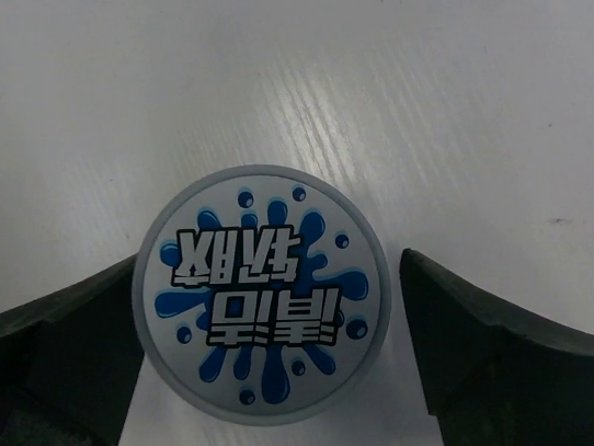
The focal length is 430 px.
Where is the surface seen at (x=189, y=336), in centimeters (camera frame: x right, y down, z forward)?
(-2.6, 2.7, 10.4)

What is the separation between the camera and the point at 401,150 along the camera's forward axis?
0.169 m

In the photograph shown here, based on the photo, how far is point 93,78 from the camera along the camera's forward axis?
17.5 centimetres

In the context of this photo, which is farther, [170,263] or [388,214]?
[388,214]

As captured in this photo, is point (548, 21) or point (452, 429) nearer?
point (452, 429)

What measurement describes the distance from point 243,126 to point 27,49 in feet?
0.322

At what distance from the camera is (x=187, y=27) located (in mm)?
172

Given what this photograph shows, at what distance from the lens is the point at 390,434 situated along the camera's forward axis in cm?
17.1

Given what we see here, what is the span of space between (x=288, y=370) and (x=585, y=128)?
0.150 m

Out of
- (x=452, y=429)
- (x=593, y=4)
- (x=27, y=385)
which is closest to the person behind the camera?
(x=27, y=385)

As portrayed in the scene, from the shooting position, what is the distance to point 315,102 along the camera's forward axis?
0.559 ft

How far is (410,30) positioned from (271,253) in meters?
0.119

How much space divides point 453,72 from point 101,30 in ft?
0.477

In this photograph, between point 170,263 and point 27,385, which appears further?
point 170,263

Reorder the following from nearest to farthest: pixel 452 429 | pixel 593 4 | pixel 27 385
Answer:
pixel 27 385 → pixel 452 429 → pixel 593 4

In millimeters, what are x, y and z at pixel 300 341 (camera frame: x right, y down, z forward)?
(1, 28, 103)

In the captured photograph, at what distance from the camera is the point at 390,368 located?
0.561 feet

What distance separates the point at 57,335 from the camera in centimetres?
8.6

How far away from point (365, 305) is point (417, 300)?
1.33 inches

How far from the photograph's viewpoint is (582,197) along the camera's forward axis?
0.545 ft

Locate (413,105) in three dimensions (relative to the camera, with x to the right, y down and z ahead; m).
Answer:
(0.046, -0.047, 0.169)

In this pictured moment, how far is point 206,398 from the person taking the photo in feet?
0.339

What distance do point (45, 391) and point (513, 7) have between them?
0.647ft
